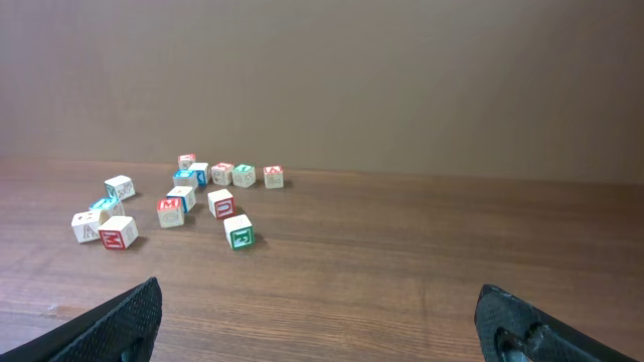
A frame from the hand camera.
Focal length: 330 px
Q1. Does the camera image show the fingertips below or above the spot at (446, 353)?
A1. Above

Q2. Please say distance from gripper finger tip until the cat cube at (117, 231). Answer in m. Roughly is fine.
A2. 0.40 metres

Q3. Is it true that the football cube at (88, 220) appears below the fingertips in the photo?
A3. No

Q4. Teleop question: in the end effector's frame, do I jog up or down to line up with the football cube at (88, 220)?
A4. Down

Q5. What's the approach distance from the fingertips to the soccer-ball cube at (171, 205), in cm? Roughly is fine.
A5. 33 centimetres

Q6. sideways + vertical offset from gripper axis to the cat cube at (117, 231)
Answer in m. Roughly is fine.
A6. Left by 0.25 metres; down by 0.16 metres

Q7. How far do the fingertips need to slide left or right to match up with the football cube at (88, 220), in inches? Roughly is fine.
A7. Left by 12 inches

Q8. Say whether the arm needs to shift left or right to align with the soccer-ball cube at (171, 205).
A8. Left

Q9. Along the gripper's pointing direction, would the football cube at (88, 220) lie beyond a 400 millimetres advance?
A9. No

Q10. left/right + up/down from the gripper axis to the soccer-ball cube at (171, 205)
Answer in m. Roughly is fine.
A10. Left by 0.21 metres; down by 0.15 metres

